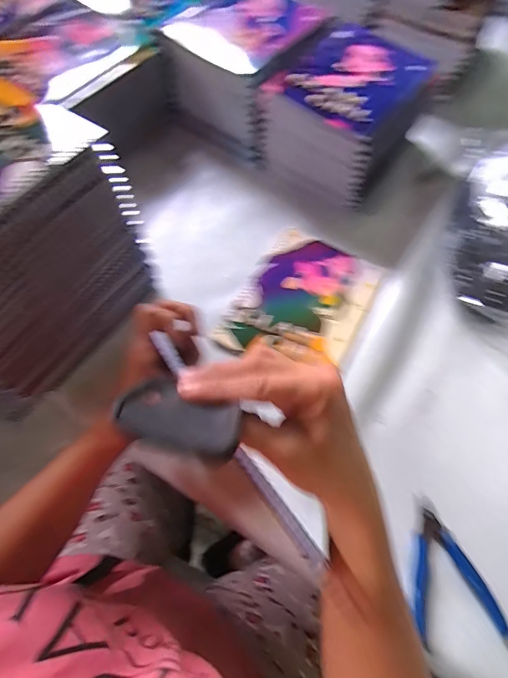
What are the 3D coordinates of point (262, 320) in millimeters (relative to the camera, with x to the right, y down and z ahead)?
(10, -22, 479)

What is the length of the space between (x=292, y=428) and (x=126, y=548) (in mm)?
394

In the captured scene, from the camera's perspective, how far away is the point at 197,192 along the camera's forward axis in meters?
0.564

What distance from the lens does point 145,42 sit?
1.787ft

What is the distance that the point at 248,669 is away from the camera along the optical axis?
43.5cm

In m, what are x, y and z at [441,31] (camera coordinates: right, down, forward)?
(0.277, -0.454, 0.597)

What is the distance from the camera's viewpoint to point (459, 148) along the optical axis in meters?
0.627

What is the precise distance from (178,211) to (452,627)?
54.3 cm

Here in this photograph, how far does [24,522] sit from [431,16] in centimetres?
80.6

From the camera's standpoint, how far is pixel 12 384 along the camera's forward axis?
0.380 m

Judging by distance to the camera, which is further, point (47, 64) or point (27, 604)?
point (47, 64)

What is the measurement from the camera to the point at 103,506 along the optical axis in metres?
0.535

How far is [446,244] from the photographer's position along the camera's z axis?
1.722 ft

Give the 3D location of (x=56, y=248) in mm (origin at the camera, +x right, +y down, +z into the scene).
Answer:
(-165, -76, 338)

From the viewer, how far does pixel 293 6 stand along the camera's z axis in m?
0.566

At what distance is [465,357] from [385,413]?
12.4 cm

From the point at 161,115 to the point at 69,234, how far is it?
0.328 metres

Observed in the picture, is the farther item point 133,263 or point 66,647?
point 133,263

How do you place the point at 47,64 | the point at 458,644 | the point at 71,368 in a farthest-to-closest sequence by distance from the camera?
the point at 47,64 → the point at 71,368 → the point at 458,644

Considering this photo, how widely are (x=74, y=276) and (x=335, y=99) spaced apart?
380 millimetres

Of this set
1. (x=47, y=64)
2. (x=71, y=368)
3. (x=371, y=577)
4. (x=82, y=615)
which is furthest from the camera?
(x=47, y=64)

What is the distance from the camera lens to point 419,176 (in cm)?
58.3

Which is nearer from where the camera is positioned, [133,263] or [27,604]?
[27,604]
